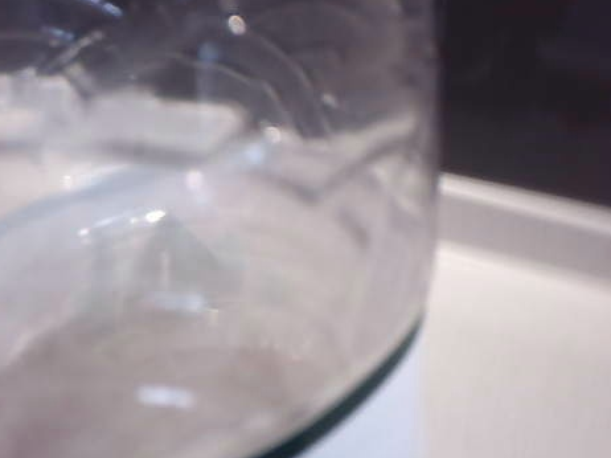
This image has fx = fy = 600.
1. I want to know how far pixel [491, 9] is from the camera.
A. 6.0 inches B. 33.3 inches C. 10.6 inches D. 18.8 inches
D. 18.8 inches
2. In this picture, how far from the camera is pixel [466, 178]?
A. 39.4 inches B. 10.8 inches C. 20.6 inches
C. 20.6 inches
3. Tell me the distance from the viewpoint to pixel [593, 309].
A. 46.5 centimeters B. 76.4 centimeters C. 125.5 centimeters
A. 46.5 centimeters
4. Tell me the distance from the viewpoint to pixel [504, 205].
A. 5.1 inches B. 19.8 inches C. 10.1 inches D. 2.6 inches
B. 19.8 inches
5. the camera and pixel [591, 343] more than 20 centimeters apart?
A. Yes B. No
A. Yes
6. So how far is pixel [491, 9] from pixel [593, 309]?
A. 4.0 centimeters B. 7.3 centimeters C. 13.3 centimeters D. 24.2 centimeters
D. 24.2 centimeters
